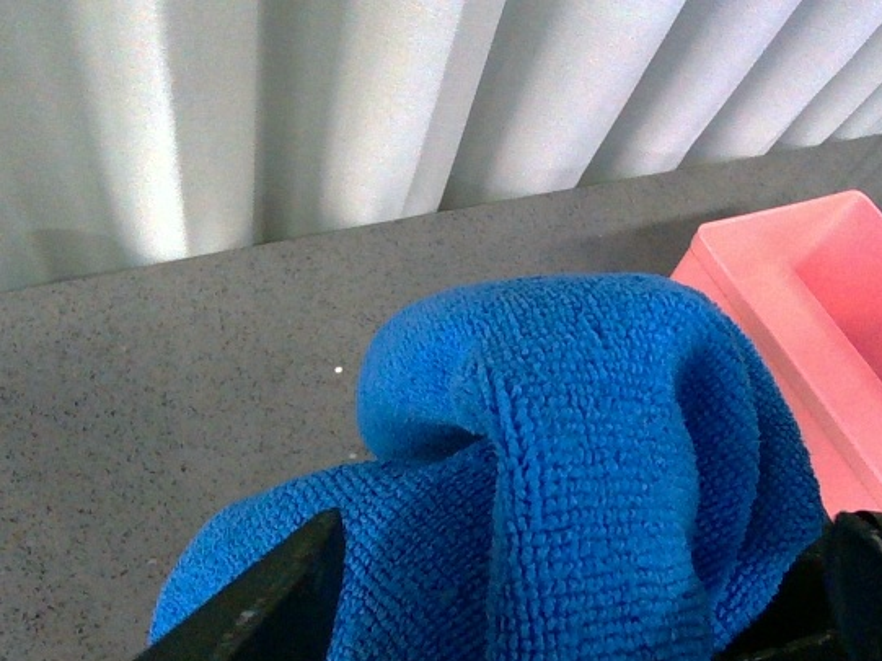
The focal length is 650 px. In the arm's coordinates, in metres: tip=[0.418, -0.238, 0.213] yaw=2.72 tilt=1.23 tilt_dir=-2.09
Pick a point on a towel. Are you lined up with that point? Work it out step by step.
Towel: at (584, 505)
Where the gripper would land if lowered vertically: (577, 538)
Error right in the picture ≈ -0.006 m
Error up in the picture ≈ -0.004 m
Picture right, in the arm's axes = (cos(yaw), sin(yaw)) = (cos(2.72), sin(2.72)) = (-0.912, 0.409)
Picture up, in the arm's axes = (-sin(yaw), cos(yaw)) = (-0.409, -0.912)
Move = error right · picture right + error up · picture up = -0.006 · (-0.912, 0.409) + (-0.004) · (-0.409, -0.912) = (0.007, 0.001) m
Target = tip + move = (0.418, -0.238) + (0.007, 0.001) = (0.425, -0.237) m
Distance to move = √(0.007² + 0.001²) = 0.007 m
Lined up (within 0.02 m)? 0.007 < 0.02, so yes
